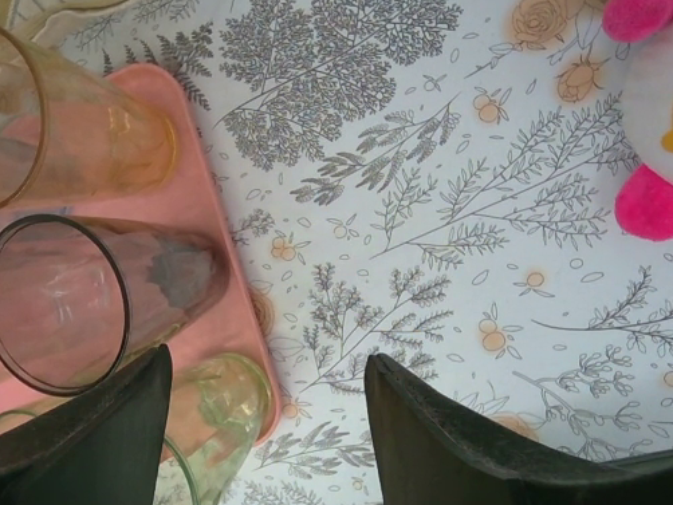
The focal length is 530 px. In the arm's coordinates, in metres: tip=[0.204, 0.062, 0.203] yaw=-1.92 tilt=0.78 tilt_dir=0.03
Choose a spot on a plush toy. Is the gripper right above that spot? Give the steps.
Plush toy: at (656, 8)
Where the gripper would land: (378, 281)
Error right in the image ≈ 0.118 m
Error up in the image ≈ 0.126 m
Image right, in the arm's axes = (cos(yaw), sin(yaw)) = (cos(-1.92), sin(-1.92)) = (-0.342, -0.940)
Image up, in the arm's axes = (-sin(yaw), cos(yaw)) = (0.940, -0.342)
Move = error right × image right + error up × image up = 0.118 × (-0.342, -0.940) + 0.126 × (0.940, -0.342) = (0.078, -0.154) m
Goal = tip + move = (0.204, 0.062) + (0.078, -0.154) = (0.282, -0.092) m
Distance to move = √(0.078² + (-0.154)²) = 0.173 m
Lined up (within 0.02 m)? 0.173 ≥ 0.02, so no
